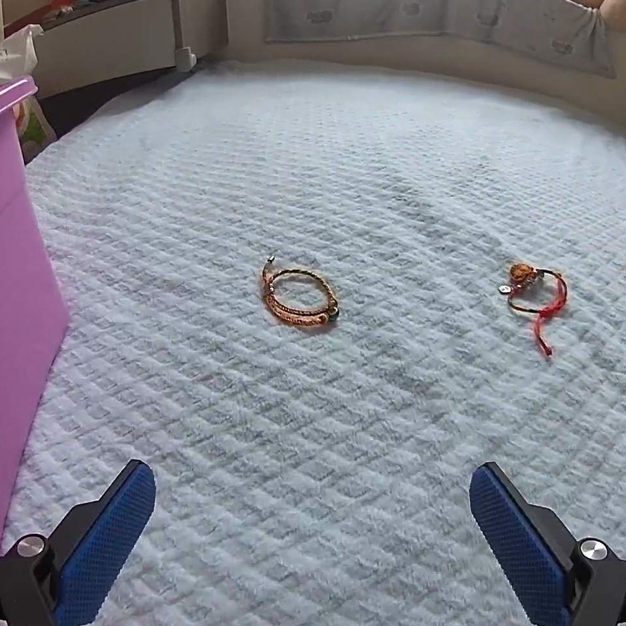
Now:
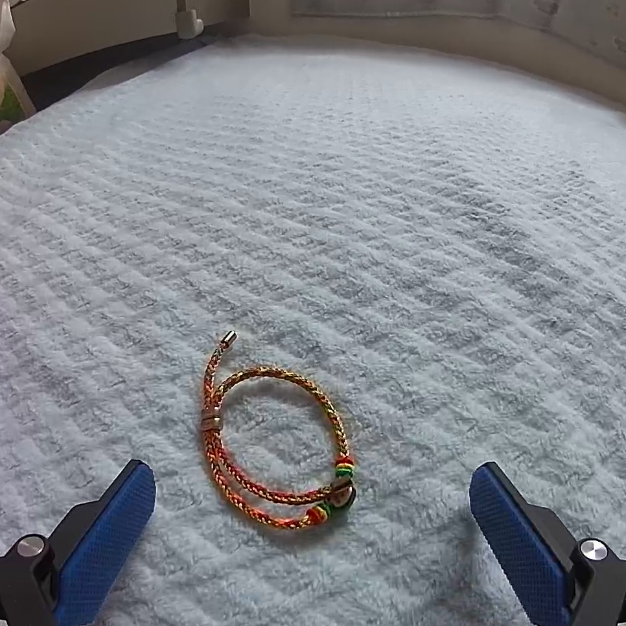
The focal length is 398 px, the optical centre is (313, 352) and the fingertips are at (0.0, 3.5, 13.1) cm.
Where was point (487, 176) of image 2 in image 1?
[412, 174]
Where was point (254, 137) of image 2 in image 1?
[259, 157]
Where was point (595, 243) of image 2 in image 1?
[486, 208]
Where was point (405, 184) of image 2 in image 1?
[358, 182]
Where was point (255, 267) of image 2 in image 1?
[278, 231]
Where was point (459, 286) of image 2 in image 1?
[387, 233]
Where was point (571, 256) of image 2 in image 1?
[461, 215]
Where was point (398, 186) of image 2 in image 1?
[354, 184]
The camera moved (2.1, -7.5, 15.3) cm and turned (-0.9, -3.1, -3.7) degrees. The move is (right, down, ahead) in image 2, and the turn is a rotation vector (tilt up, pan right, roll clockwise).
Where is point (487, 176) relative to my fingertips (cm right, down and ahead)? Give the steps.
In image 1: (412, 174)
Lens distortion: too large to triangulate
Depth ≈ 25.8 cm
Right of the camera ≈ 13.1 cm
Down from the camera ≈ -13.3 cm
Offset = (right, down, depth) - fingertips = (13.1, -13.3, 25.8) - (0.0, 3.5, 13.1) = (13.1, -16.8, 12.7) cm
Would closing now pinch that exact spot? no
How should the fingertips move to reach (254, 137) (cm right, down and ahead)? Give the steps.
In image 1: (259, 157)
Lens distortion: large, but it mostly cancels out here
With the camera's turn undone = (259, 157) rotated by (0.9, 3.1, 3.7) degrees = (293, 148)
Disparity in x = 293 - 254 = 39 px
Pixels from centre = 293 - 313 = -20 px
Depth = (focal length * move right - pixels from centre * move ahead) / disparity = (398 * 2.1 - (-20) * 15.3) / 39 = (835.8 - (-306)) / 39 = 1141.8 / 39 = 29.3 cm
Right of the camera ≈ -4.9 cm
Down from the camera ≈ -17.9 cm
Offset = (right, down, depth) - fingertips = (-4.9, -17.9, 29.3) - (0.0, 3.5, 13.1) = (-4.9, -21.4, 16.2) cm
Would closing now pinch that exact spot? no
